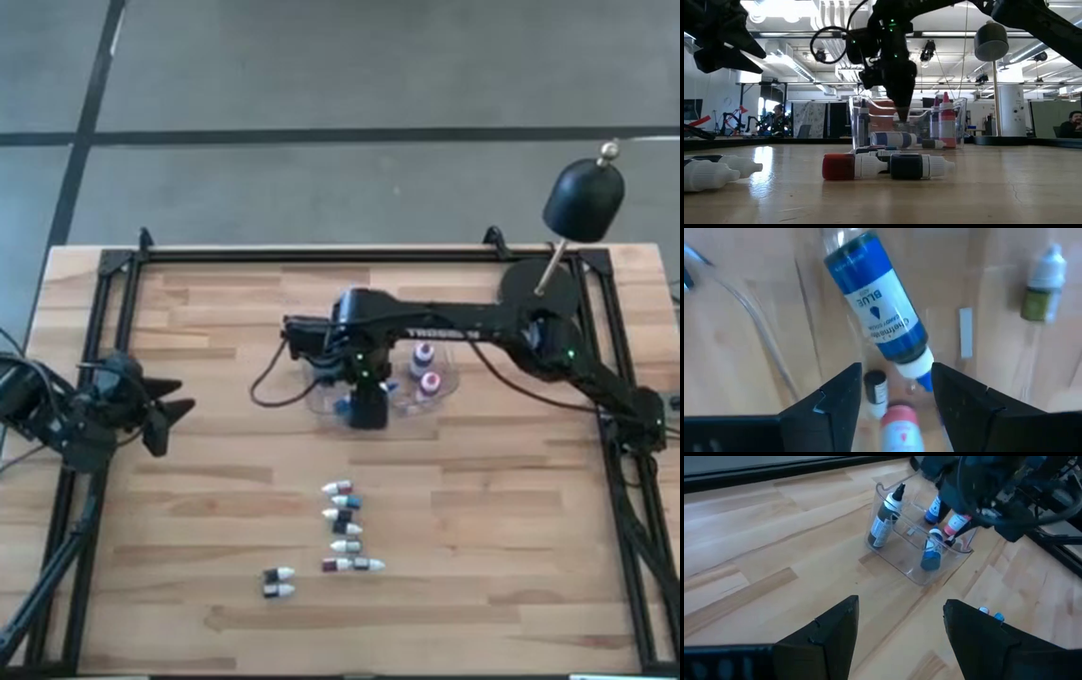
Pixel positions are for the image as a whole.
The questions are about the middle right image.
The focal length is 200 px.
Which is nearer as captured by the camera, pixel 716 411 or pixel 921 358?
pixel 921 358

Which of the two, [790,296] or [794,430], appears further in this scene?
[790,296]

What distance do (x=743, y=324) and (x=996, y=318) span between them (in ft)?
0.67

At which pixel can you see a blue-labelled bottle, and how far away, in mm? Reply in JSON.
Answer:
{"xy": [877, 302], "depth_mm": 122}

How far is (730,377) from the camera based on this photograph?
0.19m

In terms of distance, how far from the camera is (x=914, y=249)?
0.14 m

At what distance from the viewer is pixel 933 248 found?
0.456 feet

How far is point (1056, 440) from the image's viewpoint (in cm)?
4.1

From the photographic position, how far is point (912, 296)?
6.06 inches

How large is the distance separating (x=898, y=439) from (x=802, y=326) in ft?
0.40

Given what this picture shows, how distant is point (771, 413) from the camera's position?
0.685 ft

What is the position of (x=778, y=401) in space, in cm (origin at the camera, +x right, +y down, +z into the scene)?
(-10.4, 6.2, 20.2)

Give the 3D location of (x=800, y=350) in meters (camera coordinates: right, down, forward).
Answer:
(-0.070, 0.009, 0.175)

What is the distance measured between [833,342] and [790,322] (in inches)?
1.47

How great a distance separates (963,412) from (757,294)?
16.0 centimetres

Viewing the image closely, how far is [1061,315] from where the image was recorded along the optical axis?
16.0 cm

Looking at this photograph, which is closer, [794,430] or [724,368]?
[794,430]

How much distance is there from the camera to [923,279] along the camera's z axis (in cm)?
14.8
